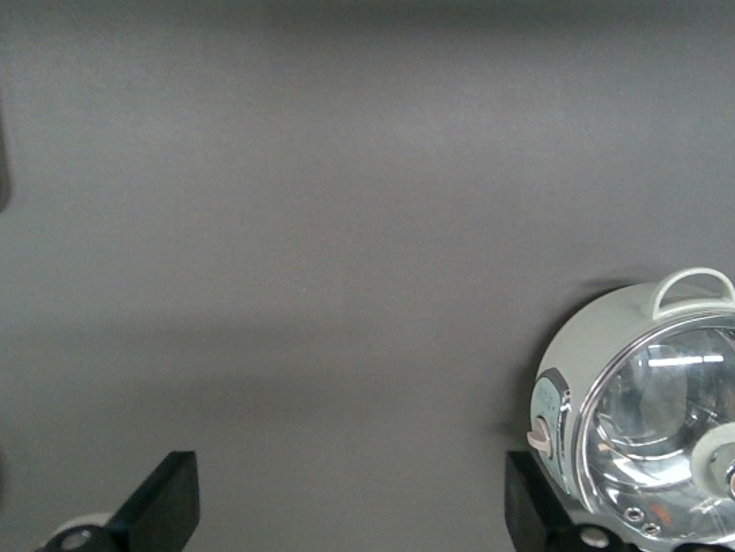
Kindly provide the distance between the spot at (263, 322) and the spot at (714, 367). Use m. Return JSON.
Answer: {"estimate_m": 0.465}
From this vantage point, how far off is the spot at (584, 466)? Use m. Return JSON.
Answer: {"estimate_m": 0.460}
How far into the scene is the spot at (689, 344), counting from the camera? Use m. Return JSON.
Answer: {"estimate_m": 0.513}
In this picture, how far from the camera is the spot at (263, 322)? Use m. Return JSON.
Answer: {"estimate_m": 0.570}
How far back from the lens is the spot at (714, 367)? Use m. Return JSON.
Answer: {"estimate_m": 0.512}
